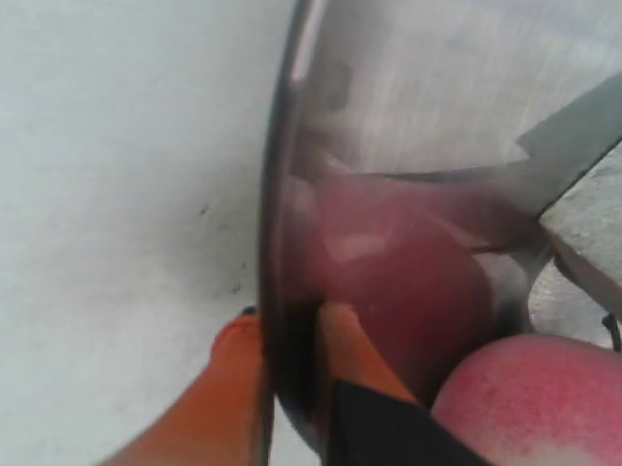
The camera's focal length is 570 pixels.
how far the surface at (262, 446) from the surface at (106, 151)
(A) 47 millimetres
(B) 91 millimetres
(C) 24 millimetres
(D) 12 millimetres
B
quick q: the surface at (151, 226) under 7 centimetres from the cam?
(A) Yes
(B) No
B
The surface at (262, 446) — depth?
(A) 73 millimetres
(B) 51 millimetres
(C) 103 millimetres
C
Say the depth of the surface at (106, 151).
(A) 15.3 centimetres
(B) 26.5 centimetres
A
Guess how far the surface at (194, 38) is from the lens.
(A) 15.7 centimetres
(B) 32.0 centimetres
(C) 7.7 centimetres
A
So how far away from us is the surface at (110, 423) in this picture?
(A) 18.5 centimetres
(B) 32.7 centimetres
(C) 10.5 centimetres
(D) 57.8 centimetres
A
